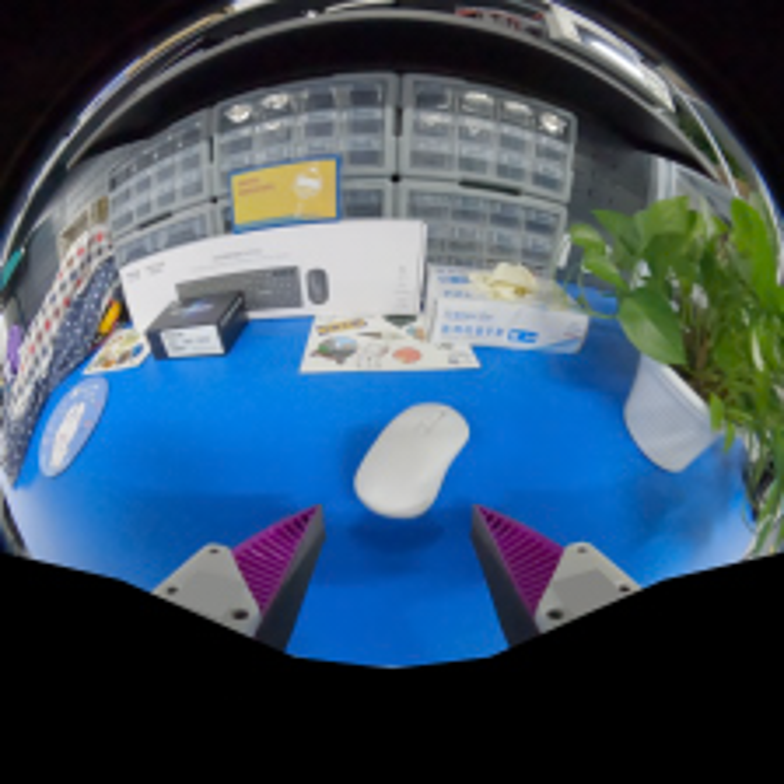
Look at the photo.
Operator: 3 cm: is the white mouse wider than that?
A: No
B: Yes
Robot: B
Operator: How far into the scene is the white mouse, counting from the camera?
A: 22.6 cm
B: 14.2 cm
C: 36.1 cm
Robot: A
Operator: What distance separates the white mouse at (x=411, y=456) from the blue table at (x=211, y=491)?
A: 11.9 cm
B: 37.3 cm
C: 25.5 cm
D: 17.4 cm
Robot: D
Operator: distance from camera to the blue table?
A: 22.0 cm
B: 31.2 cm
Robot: A
